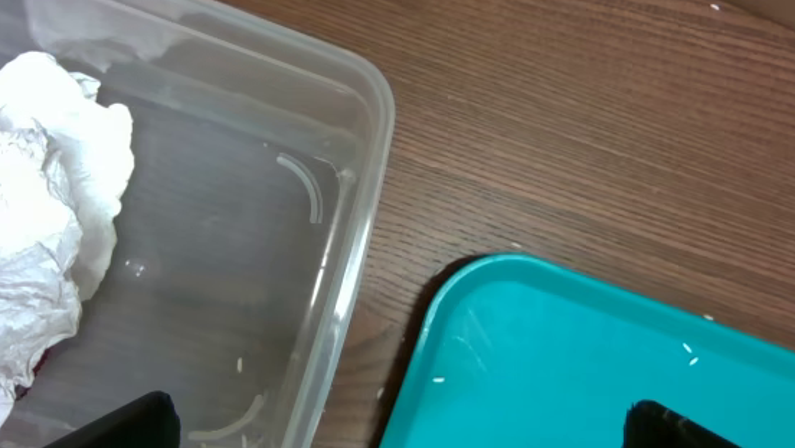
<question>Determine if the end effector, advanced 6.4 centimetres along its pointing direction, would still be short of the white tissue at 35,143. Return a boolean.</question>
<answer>True</answer>
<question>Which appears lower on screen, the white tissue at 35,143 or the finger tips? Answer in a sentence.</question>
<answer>In the shot, the finger tips appear lower than the white tissue at 35,143.</answer>
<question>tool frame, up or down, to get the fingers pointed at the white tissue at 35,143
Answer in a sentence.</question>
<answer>In the gripper's frame, pointing straight at the white tissue at 35,143 requires the gripper to move up.</answer>
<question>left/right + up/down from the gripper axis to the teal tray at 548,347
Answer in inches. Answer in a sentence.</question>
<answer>In the gripper's own frame, pointing the fingers straight at the teal tray at 548,347 calls for a shift of 3.2 inches right and 3.5 inches down.</answer>
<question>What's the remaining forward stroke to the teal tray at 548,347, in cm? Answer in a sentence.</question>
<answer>Counting only the direction the gripper points, the teal tray at 548,347 is ahead of the jaw tips by 14.1 centimetres.</answer>
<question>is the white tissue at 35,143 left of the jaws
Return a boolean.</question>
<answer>True</answer>
